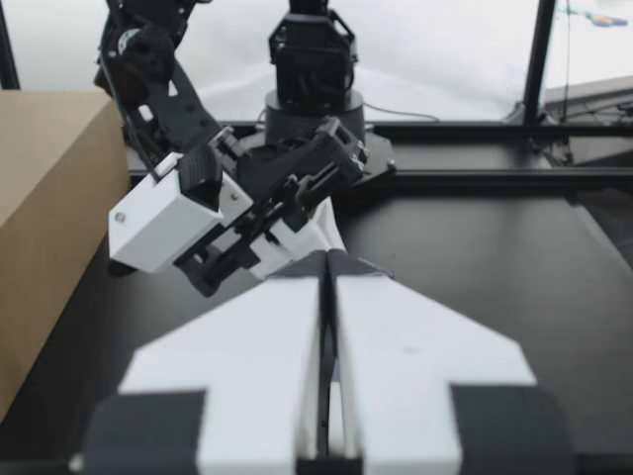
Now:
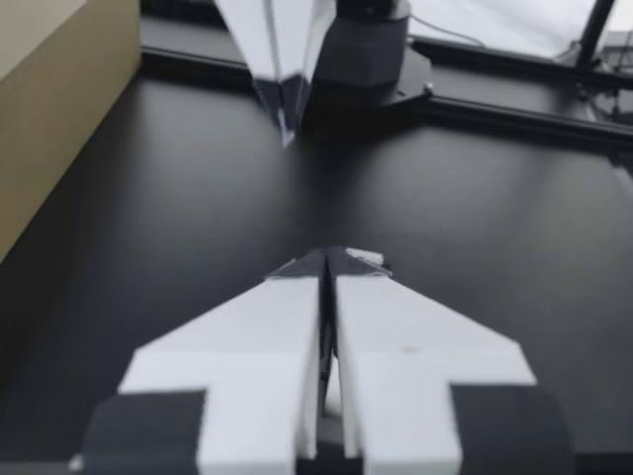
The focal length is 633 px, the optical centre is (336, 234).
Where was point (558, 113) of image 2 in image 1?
[516, 167]
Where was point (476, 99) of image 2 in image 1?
[438, 167]
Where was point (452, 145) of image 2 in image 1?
[422, 211]
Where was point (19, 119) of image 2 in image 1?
[28, 247]
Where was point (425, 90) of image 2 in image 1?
[389, 167]
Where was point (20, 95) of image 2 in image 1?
[27, 226]
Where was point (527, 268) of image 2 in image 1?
[508, 307]
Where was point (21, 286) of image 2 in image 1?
[45, 398]
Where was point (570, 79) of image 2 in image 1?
[521, 136]
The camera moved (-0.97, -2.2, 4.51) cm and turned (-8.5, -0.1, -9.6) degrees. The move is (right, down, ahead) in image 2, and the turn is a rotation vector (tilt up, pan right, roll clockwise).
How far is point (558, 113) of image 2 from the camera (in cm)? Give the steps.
Same point in image 1: (516, 167)
Lens distortion: small
Corrected for the turn = (516, 167) rotated by (8.5, 0.1, 9.6) degrees = (538, 102)
Shift in x = 538 − 558 = -20 px
Pixels from centre = 538 − 336 = 202 px
Depth = (focal length × move right − pixels from centre × move ahead) ÷ shift = (633 × (-0.97) − 202 × 4.51) ÷ (-20) = (-614.01 − 911.02) ÷ (-20) = -1525.03 ÷ (-20) = 76.3 cm
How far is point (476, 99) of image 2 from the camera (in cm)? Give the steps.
Same point in image 1: (438, 167)
Lens distortion: small
Corrected for the turn = (438, 167) rotated by (8.5, 0.1, 9.6) degrees = (460, 89)
Shift in x = 460 − 476 = -16 px
Pixels from centre = 460 − 336 = 124 px
Depth = (focal length × move right − pixels from centre × move ahead) ÷ shift = (633 × (-0.97) − 124 × 4.51) ÷ (-16) = (-614.01 − 559.24) ÷ (-16) = -1173.25 ÷ (-16) = 73.3 cm
